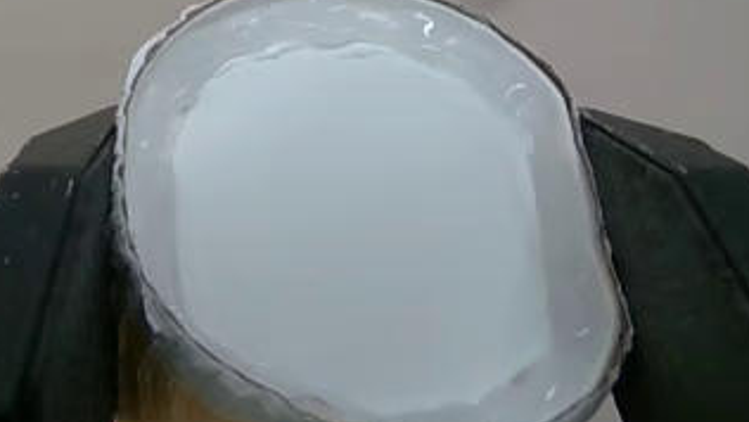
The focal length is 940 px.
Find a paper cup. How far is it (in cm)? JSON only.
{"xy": [378, 325], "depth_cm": 8.0}
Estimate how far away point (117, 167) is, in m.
0.089
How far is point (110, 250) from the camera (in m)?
0.083
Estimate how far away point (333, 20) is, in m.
0.107
